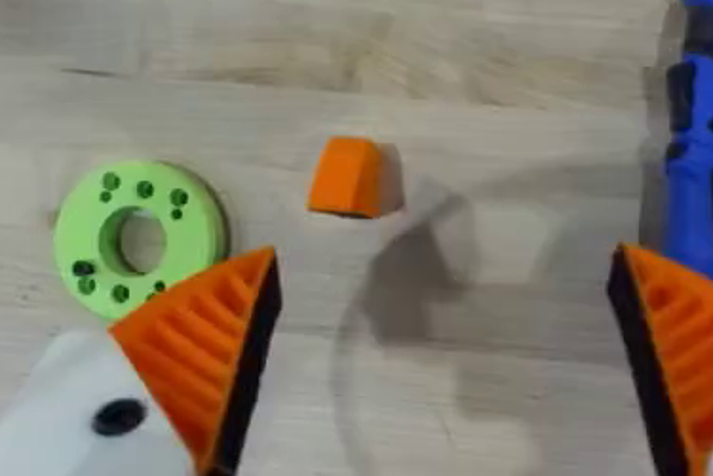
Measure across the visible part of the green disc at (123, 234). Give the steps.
Actual span ≈ 9.0 cm
Opposite edges: (60, 271), (205, 188)
Span in pixels = √((205 - 60)² + (271 - 188)²) = 167 px
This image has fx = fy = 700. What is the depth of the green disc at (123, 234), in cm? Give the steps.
Depth = focal length × actual span / span in pixels = 700 × 9.0 / 167 = 37.7 cm
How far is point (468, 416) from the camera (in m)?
0.385
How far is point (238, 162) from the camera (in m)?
0.392
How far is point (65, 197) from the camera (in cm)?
39.6
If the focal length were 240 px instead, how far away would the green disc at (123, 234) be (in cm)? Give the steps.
Depth = focal length × actual span / span in pixels = 240 × 9.0 / 167 = 12.9 cm
